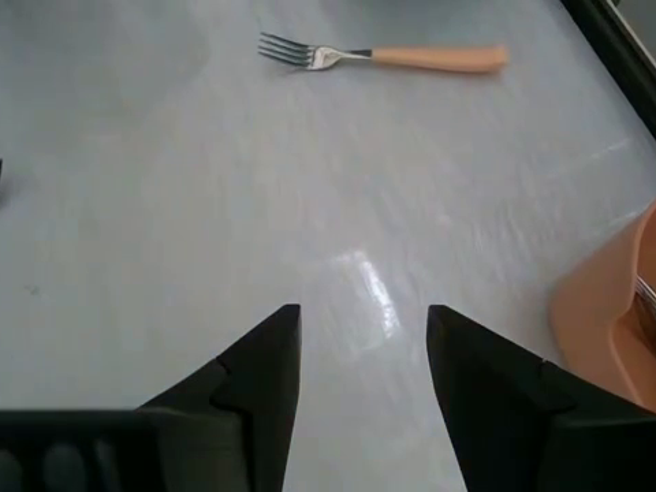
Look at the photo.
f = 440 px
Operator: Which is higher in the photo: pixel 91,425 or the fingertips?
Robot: In the photo, the fingertips appear higher than pixel 91,425.
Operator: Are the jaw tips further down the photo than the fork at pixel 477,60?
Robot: Yes.
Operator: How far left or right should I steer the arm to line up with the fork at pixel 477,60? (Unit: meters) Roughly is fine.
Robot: Should be 0.12 m right.
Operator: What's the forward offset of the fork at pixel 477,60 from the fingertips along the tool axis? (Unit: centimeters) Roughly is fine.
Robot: The fork at pixel 477,60 is 30 cm ahead.
